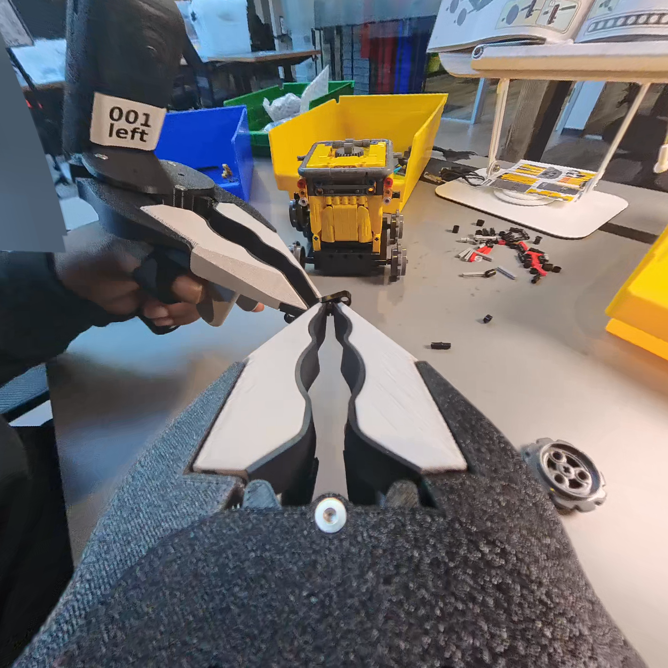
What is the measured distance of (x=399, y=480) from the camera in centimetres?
6.6

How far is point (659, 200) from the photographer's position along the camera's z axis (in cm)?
40.0

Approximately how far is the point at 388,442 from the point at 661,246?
25.3cm

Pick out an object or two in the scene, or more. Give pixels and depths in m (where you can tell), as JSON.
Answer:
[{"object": "booklet stand", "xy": [535, 206], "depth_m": 0.402}, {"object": "grey wheel hub", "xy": [564, 473], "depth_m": 0.162}, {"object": "yellow bin", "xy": [426, 119]}, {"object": "yellow brick-built vehicle", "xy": [347, 209], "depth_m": 0.271}]

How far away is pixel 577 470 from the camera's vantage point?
16.3cm

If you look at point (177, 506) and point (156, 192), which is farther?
point (156, 192)

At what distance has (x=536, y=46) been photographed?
0.298 meters

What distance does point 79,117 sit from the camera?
0.507 feet

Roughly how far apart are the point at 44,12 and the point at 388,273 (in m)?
3.302

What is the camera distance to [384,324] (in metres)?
0.268

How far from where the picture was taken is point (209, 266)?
143 millimetres

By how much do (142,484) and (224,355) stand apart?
204 mm

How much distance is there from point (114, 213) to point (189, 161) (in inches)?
23.65

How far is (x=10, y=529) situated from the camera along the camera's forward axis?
15.1cm

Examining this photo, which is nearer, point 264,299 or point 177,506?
point 177,506

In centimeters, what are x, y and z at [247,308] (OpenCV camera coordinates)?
(-6.3, -1.9, 20.5)

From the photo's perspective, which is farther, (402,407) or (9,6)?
(9,6)

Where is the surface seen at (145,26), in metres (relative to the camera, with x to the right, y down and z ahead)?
(-0.092, -0.150, 0.137)
